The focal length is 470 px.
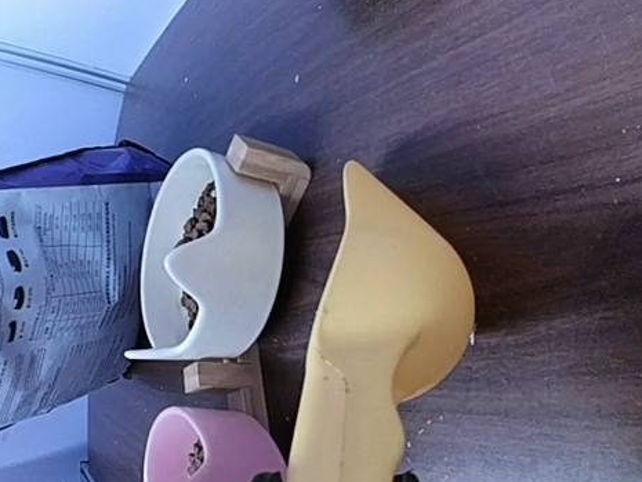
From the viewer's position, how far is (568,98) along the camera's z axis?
0.146 m

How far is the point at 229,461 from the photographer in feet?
0.637

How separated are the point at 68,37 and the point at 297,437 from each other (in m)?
0.855

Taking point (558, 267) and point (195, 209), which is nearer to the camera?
point (558, 267)

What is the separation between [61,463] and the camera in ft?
2.229

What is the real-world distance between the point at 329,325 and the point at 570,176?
3.85 inches

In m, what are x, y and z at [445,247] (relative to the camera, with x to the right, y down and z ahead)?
(0.037, 0.002, 0.138)

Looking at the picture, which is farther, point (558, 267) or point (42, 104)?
point (42, 104)

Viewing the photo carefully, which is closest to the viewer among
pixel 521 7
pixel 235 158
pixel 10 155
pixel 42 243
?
pixel 521 7

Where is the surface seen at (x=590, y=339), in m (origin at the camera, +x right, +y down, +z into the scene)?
(0.085, 0.031, 0.129)

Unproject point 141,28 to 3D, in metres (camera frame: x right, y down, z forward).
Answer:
(-0.301, -0.355, 0.690)

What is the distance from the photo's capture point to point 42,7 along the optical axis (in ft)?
2.015

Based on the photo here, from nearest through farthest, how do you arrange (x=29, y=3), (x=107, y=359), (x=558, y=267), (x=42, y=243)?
(x=558, y=267) → (x=42, y=243) → (x=107, y=359) → (x=29, y=3)

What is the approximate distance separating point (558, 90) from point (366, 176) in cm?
7.8

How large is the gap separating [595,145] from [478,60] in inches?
2.68

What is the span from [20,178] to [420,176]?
0.884 feet

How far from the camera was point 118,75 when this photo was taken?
2.722ft

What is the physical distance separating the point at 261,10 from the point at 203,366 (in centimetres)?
29.1

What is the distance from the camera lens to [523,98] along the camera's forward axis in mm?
161

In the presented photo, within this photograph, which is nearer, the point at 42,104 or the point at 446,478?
the point at 446,478

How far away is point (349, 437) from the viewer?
87mm

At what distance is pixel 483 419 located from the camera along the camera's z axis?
0.153 metres

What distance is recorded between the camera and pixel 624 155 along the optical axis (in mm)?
127
